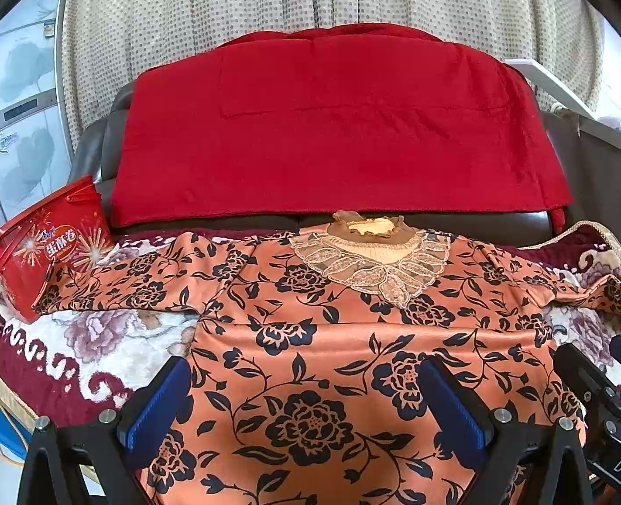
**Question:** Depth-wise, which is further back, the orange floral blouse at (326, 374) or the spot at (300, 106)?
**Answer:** I think the spot at (300, 106).

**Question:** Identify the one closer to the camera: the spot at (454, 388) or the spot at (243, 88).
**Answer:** That would be the spot at (454, 388).

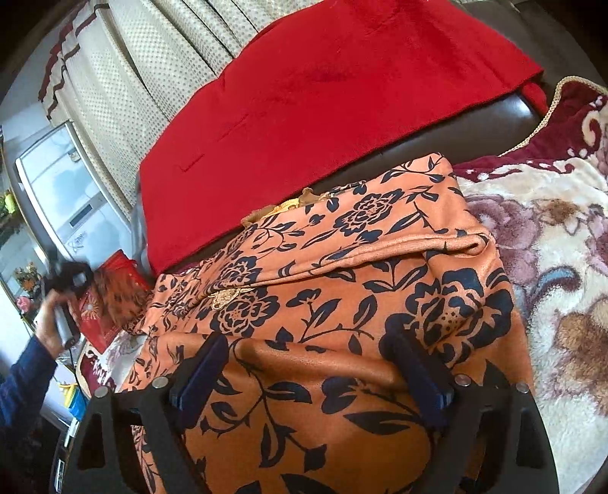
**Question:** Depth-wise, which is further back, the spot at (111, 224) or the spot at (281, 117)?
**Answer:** I think the spot at (111, 224).

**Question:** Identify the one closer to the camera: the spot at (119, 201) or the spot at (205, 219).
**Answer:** That would be the spot at (205, 219).

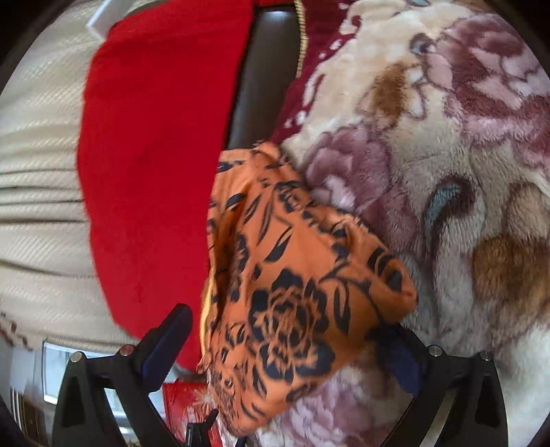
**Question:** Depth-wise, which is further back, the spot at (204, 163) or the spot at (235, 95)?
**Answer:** I think the spot at (204, 163).

